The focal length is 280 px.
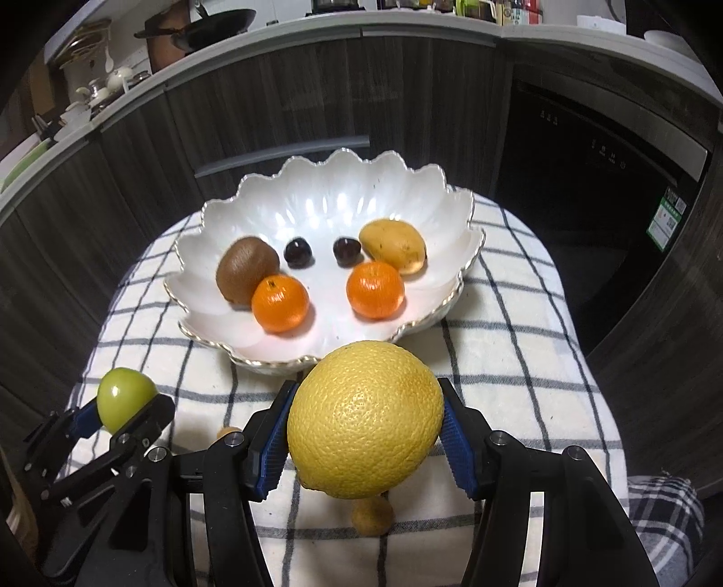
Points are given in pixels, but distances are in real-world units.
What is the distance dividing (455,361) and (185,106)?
0.948 metres

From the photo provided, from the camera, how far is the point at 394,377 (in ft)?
0.296

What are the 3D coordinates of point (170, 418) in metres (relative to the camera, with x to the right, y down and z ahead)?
(-0.118, 0.064, 0.129)

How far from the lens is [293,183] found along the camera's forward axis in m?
0.315

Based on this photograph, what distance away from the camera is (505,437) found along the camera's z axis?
73 millimetres

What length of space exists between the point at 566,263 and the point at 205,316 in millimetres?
1128

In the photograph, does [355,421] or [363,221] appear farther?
[363,221]

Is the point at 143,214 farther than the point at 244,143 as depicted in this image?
Yes

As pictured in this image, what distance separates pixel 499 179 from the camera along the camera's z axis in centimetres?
73.4

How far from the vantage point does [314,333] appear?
0.744ft

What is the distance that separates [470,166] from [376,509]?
0.901 meters

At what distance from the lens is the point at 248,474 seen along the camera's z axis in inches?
2.51

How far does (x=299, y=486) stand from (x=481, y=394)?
0.146 meters

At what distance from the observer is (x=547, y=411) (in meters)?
0.174

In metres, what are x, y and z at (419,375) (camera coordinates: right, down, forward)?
(0.019, 0.022, 0.095)

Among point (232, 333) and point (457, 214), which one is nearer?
point (232, 333)

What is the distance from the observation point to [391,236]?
240 mm

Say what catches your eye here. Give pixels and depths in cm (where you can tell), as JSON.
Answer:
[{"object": "yellow mango", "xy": [393, 246], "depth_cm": 23.5}, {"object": "large yellow lemon", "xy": [366, 425], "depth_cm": 7.9}, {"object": "apple", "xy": [122, 393]}, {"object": "white scalloped bowl", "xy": [335, 199], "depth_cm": 32.5}, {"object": "black-and-white checked cloth", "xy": [497, 361], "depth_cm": 20.5}, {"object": "oven", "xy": [588, 149]}]
